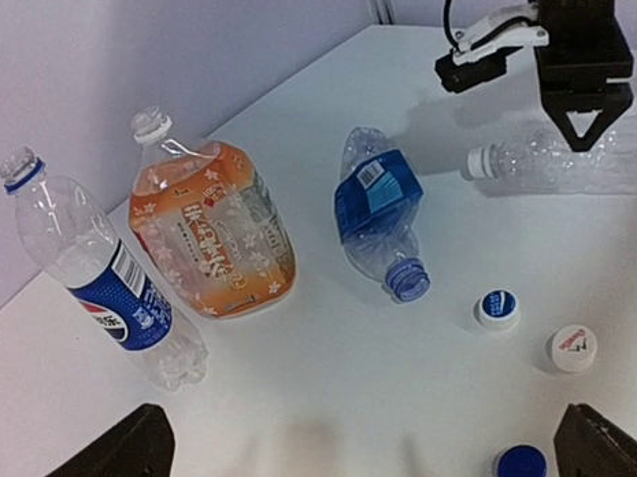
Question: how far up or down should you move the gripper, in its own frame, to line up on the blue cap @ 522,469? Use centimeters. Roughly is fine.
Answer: The TCP, moving up or down in the end effector's frame to center on the blue cap @ 522,469, needs to go 16 cm down.

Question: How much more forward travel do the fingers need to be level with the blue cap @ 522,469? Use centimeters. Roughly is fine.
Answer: 8 cm from the fingertips.

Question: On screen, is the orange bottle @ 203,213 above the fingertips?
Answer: Yes.

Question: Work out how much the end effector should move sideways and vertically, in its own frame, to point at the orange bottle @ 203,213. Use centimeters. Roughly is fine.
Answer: Move the gripper 12 cm left and 7 cm down.

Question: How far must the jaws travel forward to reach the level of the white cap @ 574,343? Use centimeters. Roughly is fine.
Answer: Something like 16 cm.

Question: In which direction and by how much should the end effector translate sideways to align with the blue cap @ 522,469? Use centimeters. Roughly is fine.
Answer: Probably 9 cm right.

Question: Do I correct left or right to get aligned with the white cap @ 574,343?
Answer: Should be right.

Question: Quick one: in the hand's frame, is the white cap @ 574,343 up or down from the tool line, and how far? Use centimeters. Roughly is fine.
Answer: In the gripper's own frame, the vertical correction needed to align with the white cap @ 574,343 is 12 cm down.

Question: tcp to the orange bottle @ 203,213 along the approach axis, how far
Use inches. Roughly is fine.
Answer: It's 10 in.

